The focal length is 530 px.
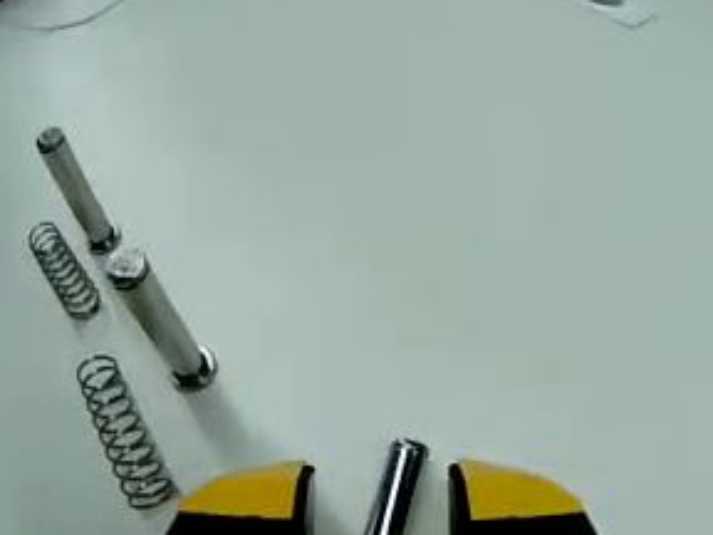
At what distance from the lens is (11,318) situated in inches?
7.27

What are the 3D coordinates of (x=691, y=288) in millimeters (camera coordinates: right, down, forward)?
(129, 11, 172)

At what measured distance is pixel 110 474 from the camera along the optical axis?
0.146m

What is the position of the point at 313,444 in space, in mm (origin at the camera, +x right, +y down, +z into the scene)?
(-13, 54, 151)

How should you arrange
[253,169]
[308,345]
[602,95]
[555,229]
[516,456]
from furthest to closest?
[602,95] → [253,169] → [555,229] → [308,345] → [516,456]

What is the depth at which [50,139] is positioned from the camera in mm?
161

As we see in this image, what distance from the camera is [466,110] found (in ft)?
0.808

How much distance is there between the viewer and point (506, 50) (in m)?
0.282

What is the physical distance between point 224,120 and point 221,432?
16.3 centimetres

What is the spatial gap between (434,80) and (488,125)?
1.84 inches

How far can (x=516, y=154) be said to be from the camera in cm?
22.4

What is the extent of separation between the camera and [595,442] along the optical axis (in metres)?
0.143

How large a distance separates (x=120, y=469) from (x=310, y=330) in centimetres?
8.0

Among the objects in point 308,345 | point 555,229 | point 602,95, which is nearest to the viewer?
point 308,345

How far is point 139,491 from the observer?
14.1 cm

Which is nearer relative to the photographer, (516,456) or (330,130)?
(516,456)

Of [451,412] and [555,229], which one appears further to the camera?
[555,229]

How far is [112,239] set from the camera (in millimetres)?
205

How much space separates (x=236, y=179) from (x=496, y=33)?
0.191 meters

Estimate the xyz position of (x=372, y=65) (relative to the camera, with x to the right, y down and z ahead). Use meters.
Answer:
(0.008, -0.112, 0.277)

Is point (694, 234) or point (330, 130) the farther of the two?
point (330, 130)

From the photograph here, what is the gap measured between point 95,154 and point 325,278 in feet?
0.498

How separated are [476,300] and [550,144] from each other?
0.097m
